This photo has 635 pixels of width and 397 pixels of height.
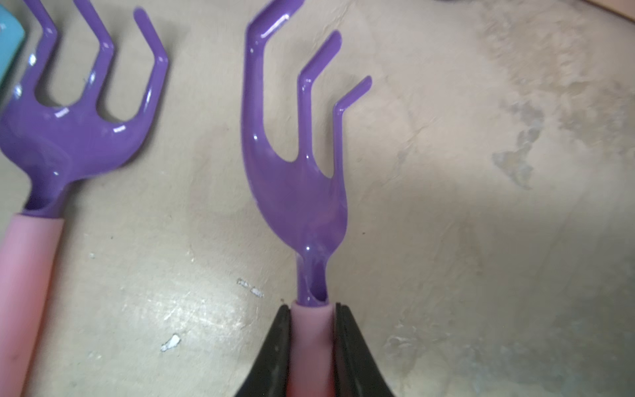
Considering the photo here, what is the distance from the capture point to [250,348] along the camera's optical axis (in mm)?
129

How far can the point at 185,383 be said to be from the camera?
125mm

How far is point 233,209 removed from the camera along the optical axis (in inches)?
5.33

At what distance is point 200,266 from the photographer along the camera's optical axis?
0.429 feet

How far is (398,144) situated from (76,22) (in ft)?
0.696

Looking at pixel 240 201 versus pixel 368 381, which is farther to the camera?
pixel 240 201

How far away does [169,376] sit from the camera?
4.88 inches

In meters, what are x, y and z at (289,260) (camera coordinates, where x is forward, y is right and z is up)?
(0.136, -0.015, -0.036)

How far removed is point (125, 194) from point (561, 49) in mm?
320

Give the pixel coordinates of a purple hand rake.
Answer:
(295, 192)

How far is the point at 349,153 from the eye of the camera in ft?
0.479

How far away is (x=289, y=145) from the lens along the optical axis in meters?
0.142

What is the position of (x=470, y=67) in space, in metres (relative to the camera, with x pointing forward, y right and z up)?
(0.161, 0.113, 0.087)

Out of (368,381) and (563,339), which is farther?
(563,339)

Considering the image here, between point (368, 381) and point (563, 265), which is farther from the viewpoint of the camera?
point (563, 265)

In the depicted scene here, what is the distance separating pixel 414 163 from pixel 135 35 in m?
0.193

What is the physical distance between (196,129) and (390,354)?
6.94 inches

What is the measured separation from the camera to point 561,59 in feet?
0.556
